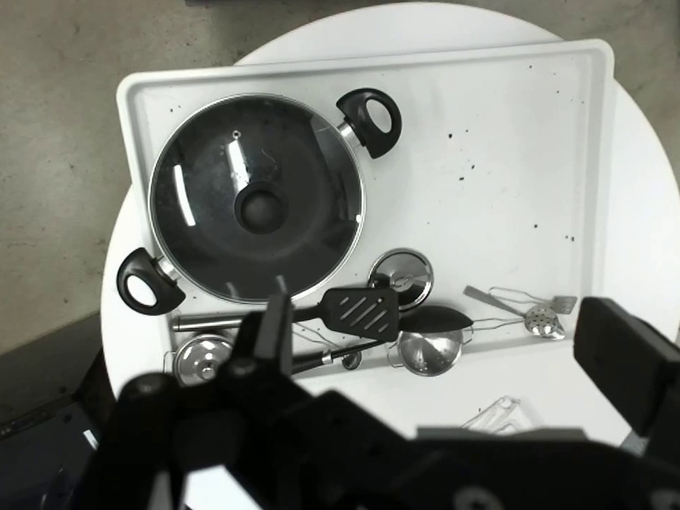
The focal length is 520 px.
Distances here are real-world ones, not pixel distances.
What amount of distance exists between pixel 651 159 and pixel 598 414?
426 millimetres

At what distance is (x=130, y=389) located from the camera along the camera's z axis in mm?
105

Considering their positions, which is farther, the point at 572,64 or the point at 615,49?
the point at 615,49

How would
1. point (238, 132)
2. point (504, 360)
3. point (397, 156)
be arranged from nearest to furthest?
1. point (238, 132)
2. point (397, 156)
3. point (504, 360)

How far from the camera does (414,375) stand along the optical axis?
2.662 ft

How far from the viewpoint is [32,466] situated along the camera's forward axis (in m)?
1.04

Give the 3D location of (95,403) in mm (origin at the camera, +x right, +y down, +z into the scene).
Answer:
(-509, 309, 1078)

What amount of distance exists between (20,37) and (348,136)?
1.12 meters

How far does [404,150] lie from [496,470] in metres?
0.66

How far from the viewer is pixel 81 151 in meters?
1.39

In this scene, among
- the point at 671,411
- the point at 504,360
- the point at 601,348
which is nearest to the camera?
the point at 671,411

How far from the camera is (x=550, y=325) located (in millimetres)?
808

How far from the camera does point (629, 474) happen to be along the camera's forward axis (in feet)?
0.28

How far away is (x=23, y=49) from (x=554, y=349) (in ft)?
4.64

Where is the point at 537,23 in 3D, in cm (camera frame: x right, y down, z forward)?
(55.5, -65.4, 146.9)

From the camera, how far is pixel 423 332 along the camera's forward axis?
2.339 ft

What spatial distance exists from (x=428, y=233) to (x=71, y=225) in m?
1.10

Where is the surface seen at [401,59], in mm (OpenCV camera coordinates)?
(80, -257, 685)

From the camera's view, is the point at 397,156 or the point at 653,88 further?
the point at 653,88

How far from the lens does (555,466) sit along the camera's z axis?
0.09m

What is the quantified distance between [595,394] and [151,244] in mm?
738

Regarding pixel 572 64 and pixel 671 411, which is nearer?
pixel 671 411

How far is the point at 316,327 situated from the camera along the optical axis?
0.76m
